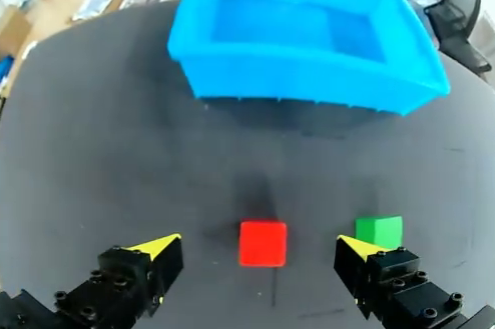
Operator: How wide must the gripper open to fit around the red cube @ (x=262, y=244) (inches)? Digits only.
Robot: 1.2
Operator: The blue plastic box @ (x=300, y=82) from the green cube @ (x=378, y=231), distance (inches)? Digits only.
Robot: 5.1
